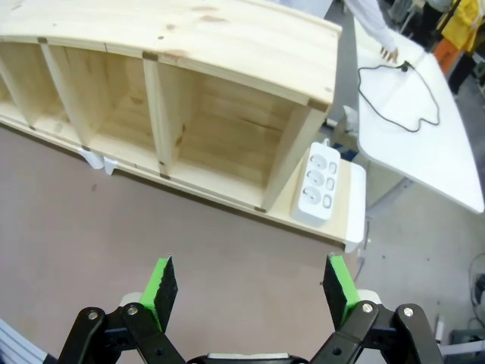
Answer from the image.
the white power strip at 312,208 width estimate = 75 mm
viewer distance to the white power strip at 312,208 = 492 mm
